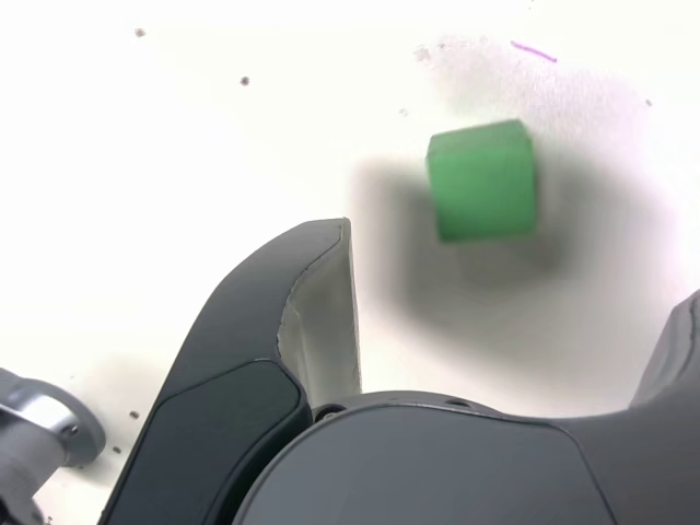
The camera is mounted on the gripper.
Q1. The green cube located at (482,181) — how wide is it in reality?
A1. ~4.0 centimetres

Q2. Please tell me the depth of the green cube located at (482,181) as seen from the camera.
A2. ~16.9 centimetres

